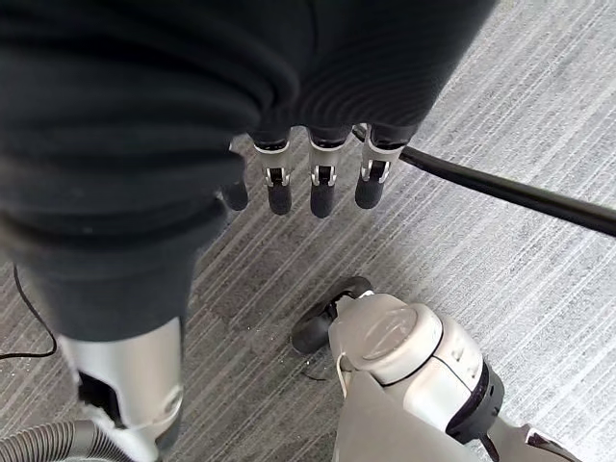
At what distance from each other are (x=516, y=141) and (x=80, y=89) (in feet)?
2.217

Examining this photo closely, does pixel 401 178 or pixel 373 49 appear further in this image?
pixel 401 178

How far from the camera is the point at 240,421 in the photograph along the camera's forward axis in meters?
0.663

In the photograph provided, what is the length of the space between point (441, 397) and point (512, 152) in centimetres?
50.7

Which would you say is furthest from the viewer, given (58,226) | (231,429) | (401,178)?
(231,429)

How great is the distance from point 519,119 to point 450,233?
8.94 inches

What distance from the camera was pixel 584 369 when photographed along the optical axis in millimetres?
571

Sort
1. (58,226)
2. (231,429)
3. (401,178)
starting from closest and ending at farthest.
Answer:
1. (58,226)
2. (401,178)
3. (231,429)

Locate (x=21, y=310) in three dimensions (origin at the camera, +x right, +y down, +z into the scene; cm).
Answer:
(-62.1, 14.7, 69.3)

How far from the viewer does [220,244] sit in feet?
2.048

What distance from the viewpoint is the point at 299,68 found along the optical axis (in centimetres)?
6.7

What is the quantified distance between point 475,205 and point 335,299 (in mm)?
310

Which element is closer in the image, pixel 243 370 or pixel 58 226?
pixel 58 226

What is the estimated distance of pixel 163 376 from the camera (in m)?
0.076

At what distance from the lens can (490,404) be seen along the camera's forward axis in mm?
258

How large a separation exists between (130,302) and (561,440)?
857mm

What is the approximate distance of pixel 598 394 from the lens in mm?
573

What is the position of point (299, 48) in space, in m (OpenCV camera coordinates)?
(0.001, -0.040, 0.061)

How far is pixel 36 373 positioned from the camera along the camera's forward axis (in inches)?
28.00

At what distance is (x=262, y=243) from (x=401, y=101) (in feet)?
1.763

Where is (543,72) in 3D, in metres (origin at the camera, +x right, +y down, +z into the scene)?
(0.434, -0.302, 0.525)

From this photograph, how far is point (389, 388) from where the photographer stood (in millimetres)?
235

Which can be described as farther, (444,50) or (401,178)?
(401,178)
